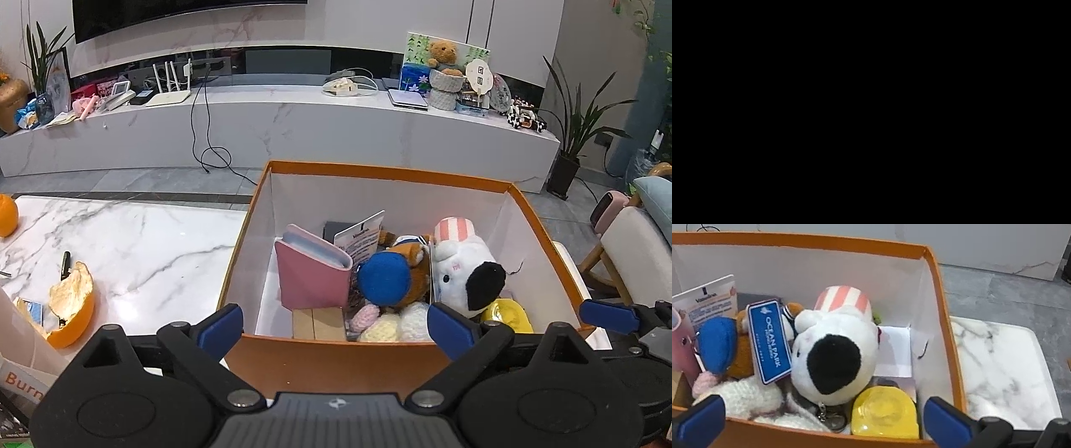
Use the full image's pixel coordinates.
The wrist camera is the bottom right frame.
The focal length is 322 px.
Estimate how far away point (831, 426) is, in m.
0.259
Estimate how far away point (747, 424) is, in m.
0.156
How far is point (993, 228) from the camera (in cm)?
110.6
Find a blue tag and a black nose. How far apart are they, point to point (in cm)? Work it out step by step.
Blue tag: pixel (769, 340), depth: about 23.7 cm
Black nose: pixel (830, 360), depth: about 22.1 cm
Gap in the image plane: about 4.7 cm
Depth gap = 23.7 - 22.1 = 1.6 cm
Total distance = sqrt(gap in the image plane^2 + depth gap^2) = sqrt(4.7^2 + 1.6^2) = 5.0 cm
